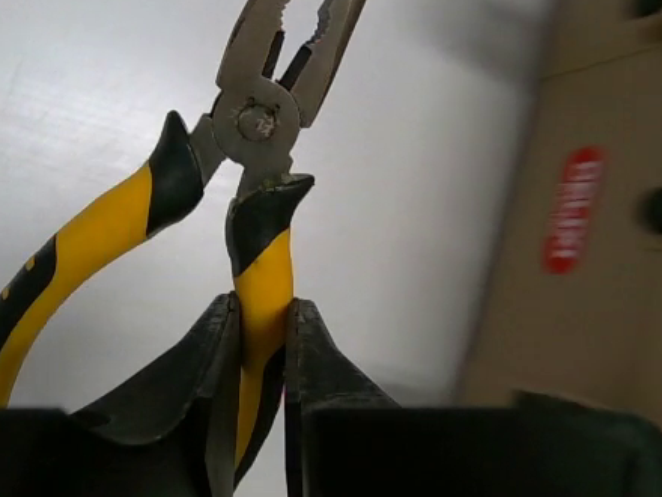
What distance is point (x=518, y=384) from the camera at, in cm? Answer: 35.6 cm
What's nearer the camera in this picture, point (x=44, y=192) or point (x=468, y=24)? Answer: point (x=44, y=192)
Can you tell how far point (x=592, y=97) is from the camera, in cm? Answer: 37.6 cm
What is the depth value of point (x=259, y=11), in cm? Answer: 12.2 cm
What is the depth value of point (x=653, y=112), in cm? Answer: 32.7 cm
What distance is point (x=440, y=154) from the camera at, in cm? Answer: 38.4 cm
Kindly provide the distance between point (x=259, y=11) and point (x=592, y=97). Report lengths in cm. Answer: 31.3 cm
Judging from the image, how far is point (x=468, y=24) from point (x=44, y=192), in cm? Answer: 27.9 cm
